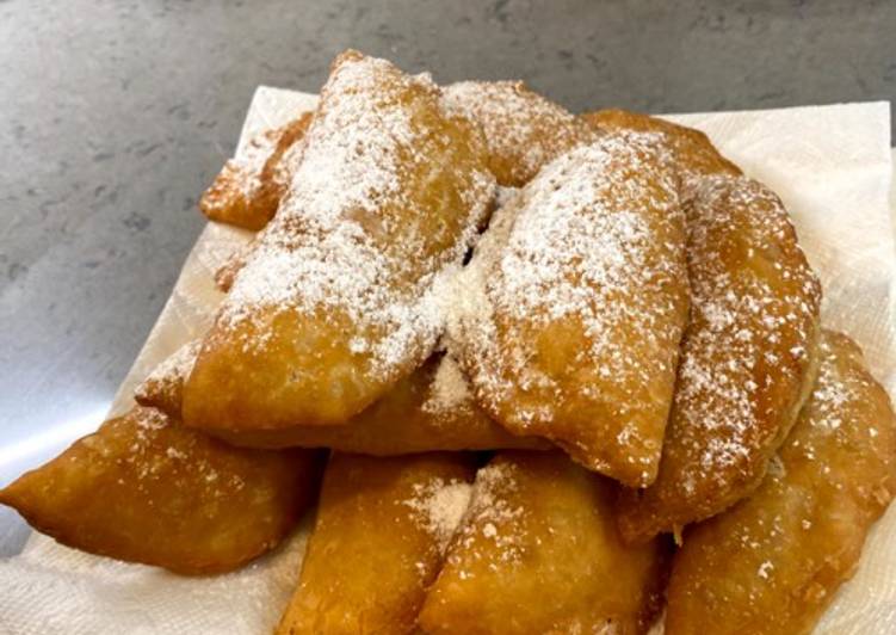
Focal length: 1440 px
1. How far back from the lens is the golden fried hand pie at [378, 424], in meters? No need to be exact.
Its depth is about 0.43 meters.
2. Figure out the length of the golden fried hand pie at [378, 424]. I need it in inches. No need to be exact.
Roughly 5 inches.
